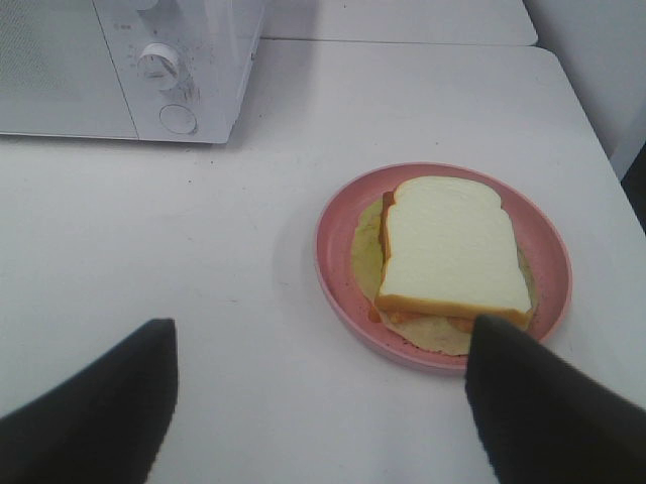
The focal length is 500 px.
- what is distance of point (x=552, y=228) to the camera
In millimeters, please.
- 427 mm
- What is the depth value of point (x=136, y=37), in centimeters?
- 44.1 cm
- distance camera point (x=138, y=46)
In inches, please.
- 17.6 in
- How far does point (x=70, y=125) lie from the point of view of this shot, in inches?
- 20.6 in
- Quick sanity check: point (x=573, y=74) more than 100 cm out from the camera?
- No
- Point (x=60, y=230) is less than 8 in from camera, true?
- No
